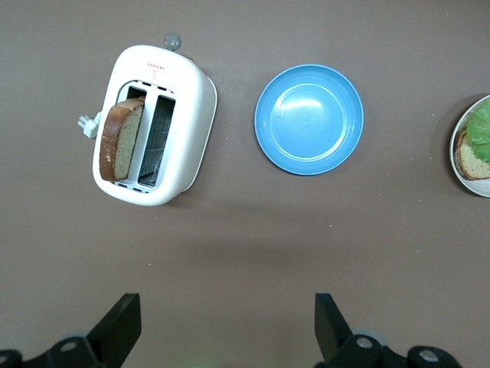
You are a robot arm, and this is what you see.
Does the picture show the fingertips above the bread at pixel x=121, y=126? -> No
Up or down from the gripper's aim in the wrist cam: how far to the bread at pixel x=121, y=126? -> Up 11.8 centimeters
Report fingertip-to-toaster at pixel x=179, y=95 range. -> About 31.4 centimeters
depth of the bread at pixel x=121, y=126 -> About 35.1 centimeters
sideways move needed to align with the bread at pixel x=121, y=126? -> Left 14.0 centimeters
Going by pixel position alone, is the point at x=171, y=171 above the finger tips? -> Yes
